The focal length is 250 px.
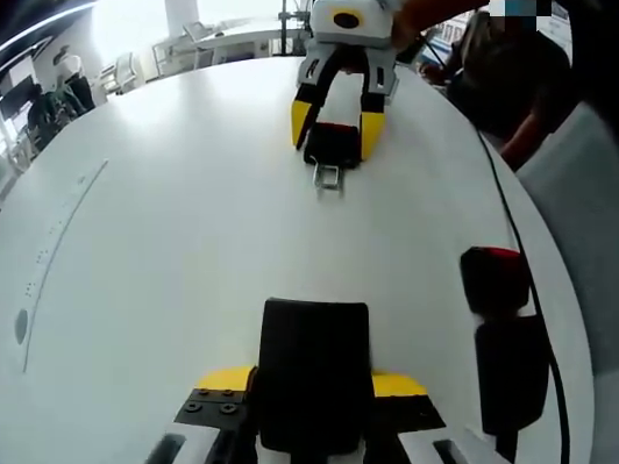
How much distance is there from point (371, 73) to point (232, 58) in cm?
264.1

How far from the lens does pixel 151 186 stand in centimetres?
21.0

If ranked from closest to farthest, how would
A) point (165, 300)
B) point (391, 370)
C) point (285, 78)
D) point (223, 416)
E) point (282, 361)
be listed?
point (223, 416)
point (282, 361)
point (391, 370)
point (165, 300)
point (285, 78)

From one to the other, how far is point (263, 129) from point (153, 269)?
0.191 meters

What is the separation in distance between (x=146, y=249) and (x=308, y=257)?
13.0cm

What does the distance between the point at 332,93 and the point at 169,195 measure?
27.8cm

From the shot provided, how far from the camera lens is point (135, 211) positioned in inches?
7.52

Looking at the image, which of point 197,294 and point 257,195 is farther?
point 257,195

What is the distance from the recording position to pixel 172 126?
0.950ft

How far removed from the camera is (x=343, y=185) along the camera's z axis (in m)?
0.205

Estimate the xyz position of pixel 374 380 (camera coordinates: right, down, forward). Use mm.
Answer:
(27, 61, 86)

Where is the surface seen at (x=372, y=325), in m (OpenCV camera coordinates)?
(0.038, 0.054, 0.134)

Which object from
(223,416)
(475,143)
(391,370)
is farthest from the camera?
(475,143)

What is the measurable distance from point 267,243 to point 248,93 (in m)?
0.297

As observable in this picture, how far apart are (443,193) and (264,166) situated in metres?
0.169

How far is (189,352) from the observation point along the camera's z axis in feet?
0.398

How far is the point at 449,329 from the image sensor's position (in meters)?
0.131

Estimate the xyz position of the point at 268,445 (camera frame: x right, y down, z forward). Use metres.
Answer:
(-0.018, 0.092, 0.075)

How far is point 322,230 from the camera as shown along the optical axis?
0.176m

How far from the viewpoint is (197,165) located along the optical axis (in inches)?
8.88

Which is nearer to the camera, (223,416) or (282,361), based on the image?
(223,416)

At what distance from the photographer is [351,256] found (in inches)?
6.43

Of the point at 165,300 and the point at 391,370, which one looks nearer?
the point at 391,370
